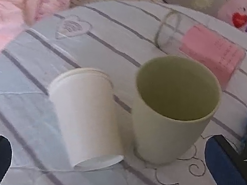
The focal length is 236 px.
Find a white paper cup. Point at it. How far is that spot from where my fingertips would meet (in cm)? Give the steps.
Where the fingertips would meet: pixel (106, 131), depth ≈ 13.1 cm
White paper cup: pixel (87, 117), depth ≈ 22.0 cm
Forward = object depth - fingertip depth = 22.0 - 13.1 = 8.9 cm
Right of the fingertips ≈ -1.8 cm
Down from the fingertips ≈ 1.0 cm
Straight-line distance = √(forward² + right² + down²) = √(8.9² + (-1.8)² + 1.0²) = 9.1 cm
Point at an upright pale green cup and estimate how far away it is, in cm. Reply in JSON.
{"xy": [173, 109], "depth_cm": 24.0}
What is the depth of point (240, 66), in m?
0.358
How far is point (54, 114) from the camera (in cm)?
27.9
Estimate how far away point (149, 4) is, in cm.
47.4
